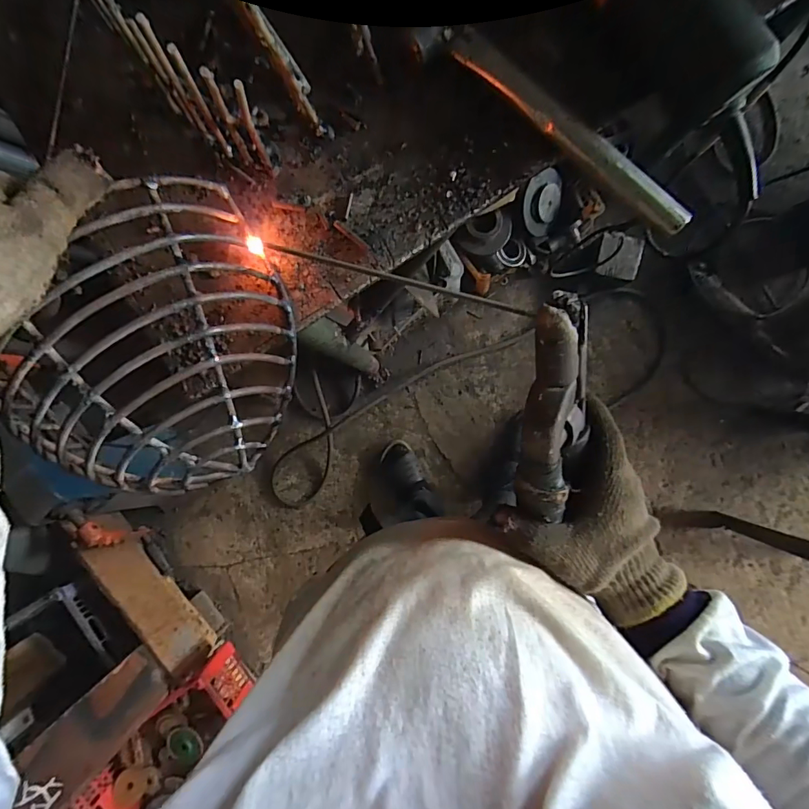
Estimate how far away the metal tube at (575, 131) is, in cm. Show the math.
Endpoints: (455, 35), (679, 230)
Physical size: about 21.3 cm
Size in pixels = sqrt((679 - 455)^2 + (230 - 35)^2) = 297 px
Focal length: about 460 px
Depth = focal length * physical size / size in pixels = 460 * 21.3 / 297 = 33.0 cm
